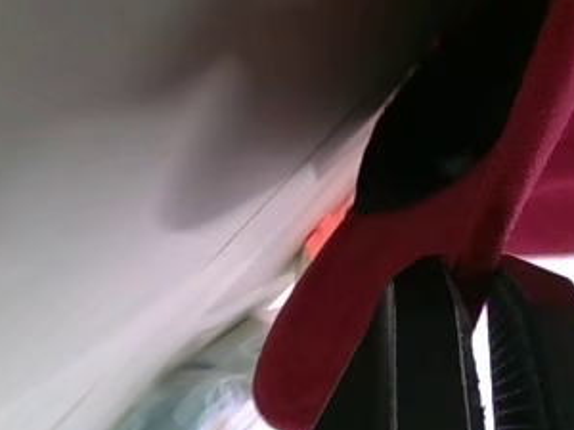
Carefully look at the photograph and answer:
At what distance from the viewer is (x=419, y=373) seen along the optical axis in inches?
2.76

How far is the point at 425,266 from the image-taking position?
87 mm

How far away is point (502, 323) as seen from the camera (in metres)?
0.08

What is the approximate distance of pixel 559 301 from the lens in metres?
0.08
